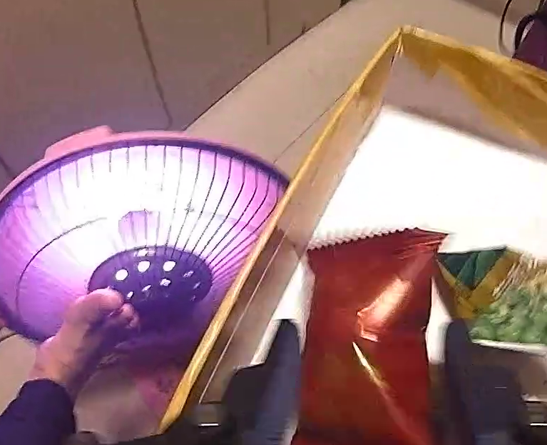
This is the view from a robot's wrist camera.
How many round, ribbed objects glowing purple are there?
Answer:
Just one.
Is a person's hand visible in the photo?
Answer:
Yes, at the lower left.
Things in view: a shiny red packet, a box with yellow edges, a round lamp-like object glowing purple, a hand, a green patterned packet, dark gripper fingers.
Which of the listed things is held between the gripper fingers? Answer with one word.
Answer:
Packet
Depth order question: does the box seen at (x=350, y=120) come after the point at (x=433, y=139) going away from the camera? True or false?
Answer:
False
